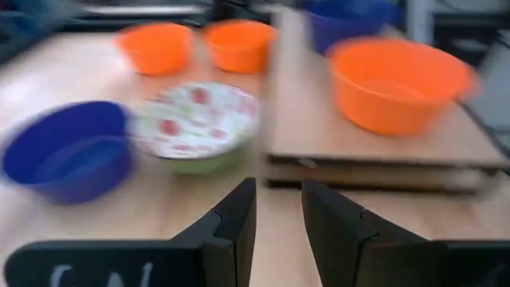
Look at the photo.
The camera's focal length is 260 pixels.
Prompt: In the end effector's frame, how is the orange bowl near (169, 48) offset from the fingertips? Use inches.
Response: left: 5.7in, up: 2.4in, forward: 12.6in

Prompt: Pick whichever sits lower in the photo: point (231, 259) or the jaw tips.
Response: point (231, 259)

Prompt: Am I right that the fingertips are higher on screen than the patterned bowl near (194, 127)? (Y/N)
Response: N

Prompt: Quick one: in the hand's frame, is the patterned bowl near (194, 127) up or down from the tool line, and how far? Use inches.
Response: down: 1.0in

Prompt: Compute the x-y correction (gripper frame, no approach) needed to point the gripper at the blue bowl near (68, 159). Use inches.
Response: left: 8.7in, down: 2.2in

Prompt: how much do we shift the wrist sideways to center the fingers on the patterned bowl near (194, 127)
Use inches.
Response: left: 3.3in

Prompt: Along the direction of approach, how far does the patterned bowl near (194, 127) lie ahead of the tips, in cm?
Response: 18.9cm

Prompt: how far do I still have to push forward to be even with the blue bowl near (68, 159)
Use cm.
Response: 16.5cm

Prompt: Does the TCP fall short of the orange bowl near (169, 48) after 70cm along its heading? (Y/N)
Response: N

